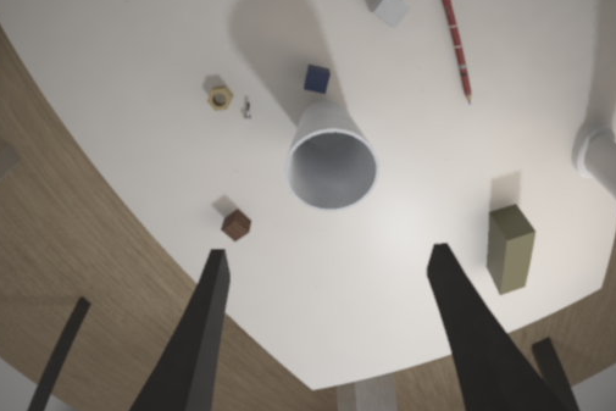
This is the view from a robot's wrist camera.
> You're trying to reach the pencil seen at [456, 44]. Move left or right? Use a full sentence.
The pencil seen at [456, 44] is positioned to the gripper's right.
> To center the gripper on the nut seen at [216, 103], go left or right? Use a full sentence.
Relative to my fingers, the nut seen at [216, 103] is on my left.
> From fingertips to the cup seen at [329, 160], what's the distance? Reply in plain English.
Distance from the fingertips to the cup seen at [329, 160]: 29 centimeters.
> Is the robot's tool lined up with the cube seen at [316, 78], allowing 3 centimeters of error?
yes
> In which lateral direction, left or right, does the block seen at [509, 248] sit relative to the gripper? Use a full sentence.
To line up with the block seen at [509, 248], the gripper must shift right.
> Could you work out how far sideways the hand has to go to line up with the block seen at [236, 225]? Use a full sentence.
The lateral shift required before the jaws line up with the block seen at [236, 225] is 9 centimeters to the left.
